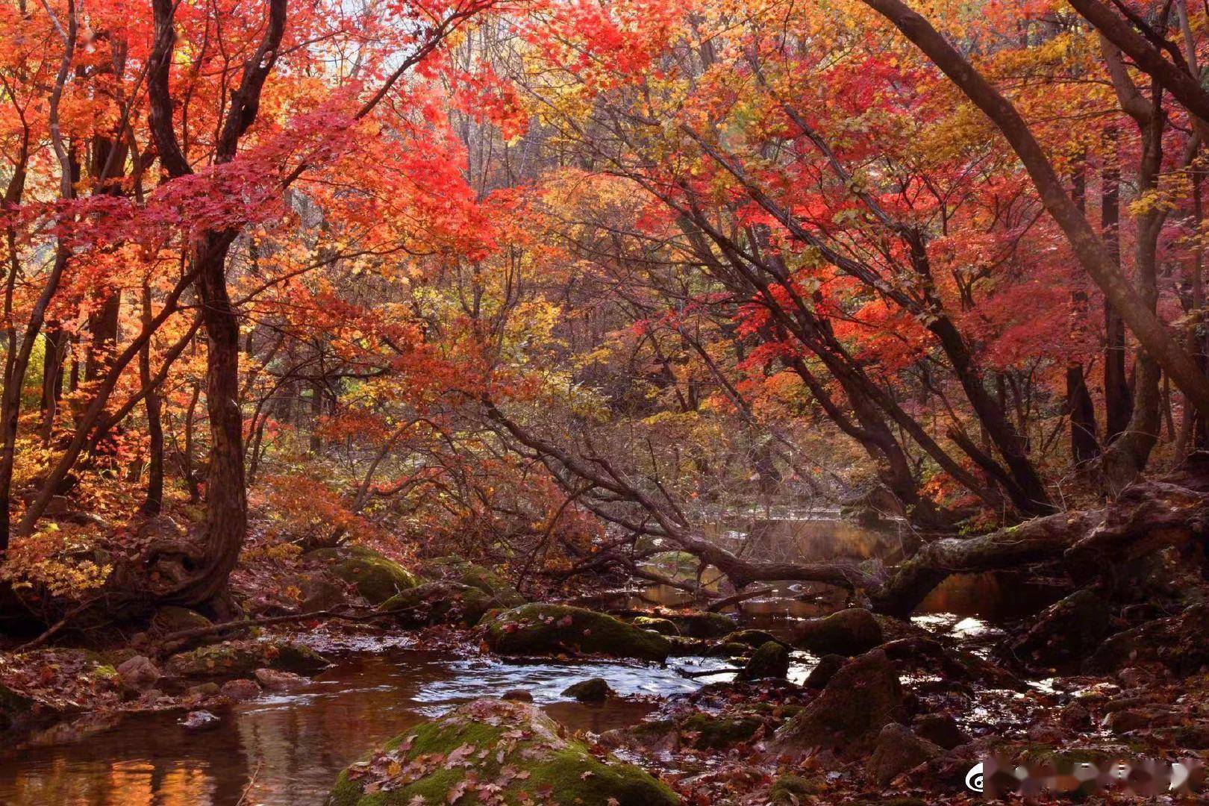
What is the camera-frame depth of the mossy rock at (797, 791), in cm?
554.3
